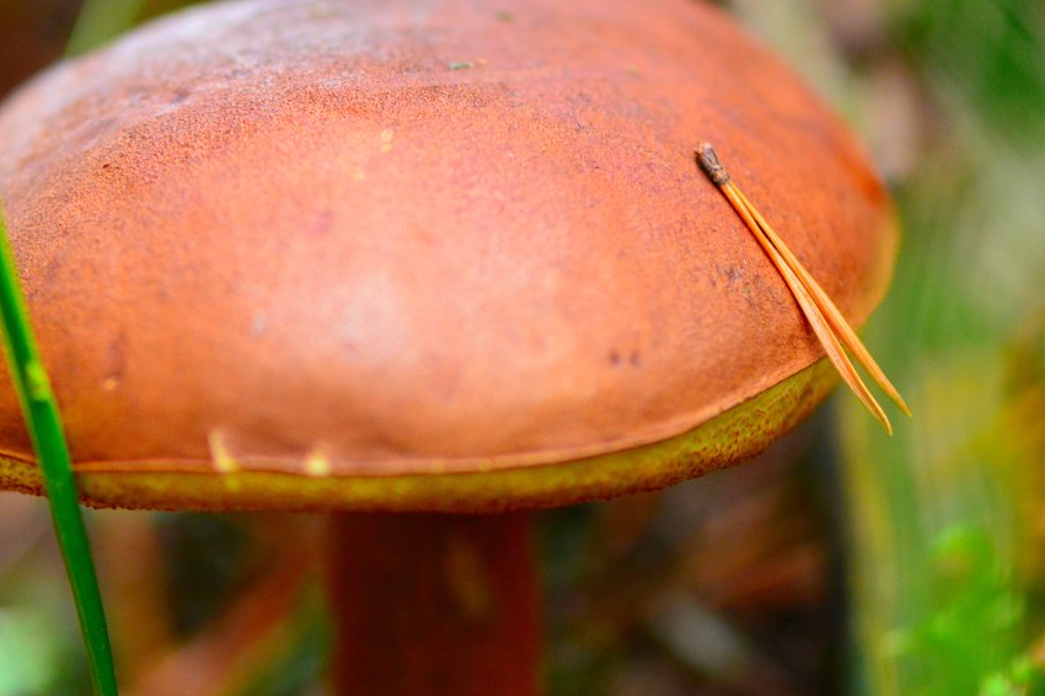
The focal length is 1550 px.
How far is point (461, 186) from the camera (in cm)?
14.2
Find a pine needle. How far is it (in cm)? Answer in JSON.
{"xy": [808, 295], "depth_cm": 15.1}
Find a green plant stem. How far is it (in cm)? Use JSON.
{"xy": [42, 429], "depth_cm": 13.2}
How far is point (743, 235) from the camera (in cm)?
14.9
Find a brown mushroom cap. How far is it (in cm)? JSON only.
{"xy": [403, 244], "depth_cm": 13.6}
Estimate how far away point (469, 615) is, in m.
0.197
